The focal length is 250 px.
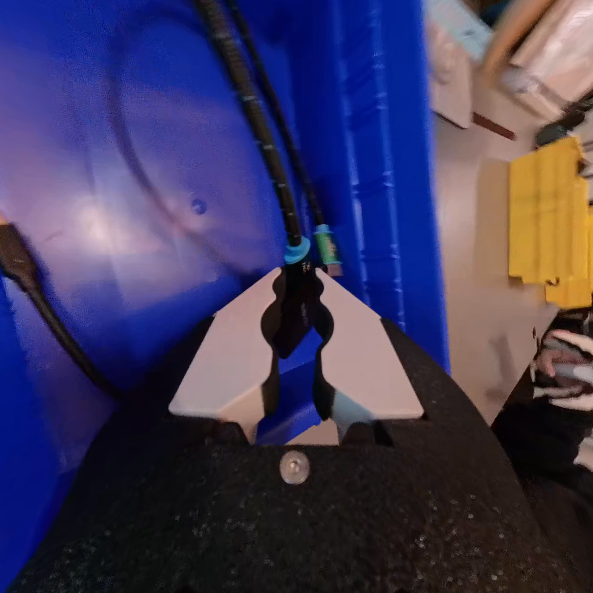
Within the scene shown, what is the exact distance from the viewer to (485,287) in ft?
1.601

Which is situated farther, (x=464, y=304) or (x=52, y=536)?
(x=464, y=304)

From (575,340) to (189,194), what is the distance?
0.586m

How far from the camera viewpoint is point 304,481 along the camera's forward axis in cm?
4.9

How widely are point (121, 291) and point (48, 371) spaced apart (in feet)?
0.162

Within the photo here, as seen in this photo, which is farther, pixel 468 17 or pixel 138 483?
pixel 468 17

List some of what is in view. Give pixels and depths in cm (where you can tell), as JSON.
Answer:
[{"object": "braided HDMI cable", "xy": [253, 109]}, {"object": "yellow folded sheet", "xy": [545, 218], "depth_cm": 51.8}, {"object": "green metal shell", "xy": [326, 248], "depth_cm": 17.9}, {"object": "blue bin", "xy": [134, 166], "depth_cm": 14.4}, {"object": "light-blue collar", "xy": [296, 252], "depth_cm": 12.9}]

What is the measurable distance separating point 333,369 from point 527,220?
70.5 cm

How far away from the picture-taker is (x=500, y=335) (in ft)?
1.779

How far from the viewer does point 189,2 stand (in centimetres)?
15.8

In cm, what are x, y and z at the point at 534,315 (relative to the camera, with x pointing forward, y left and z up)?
(72.6, -69.3, -5.6)

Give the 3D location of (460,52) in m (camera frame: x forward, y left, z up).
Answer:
(0.398, -0.262, 0.391)

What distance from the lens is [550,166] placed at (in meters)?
0.513

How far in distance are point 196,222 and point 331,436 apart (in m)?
0.222

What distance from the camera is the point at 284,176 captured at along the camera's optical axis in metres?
0.104

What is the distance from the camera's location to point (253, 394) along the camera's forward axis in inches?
2.69

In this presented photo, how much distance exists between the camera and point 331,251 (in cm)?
18.0

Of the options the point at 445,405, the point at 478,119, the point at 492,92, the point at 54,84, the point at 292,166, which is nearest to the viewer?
the point at 445,405
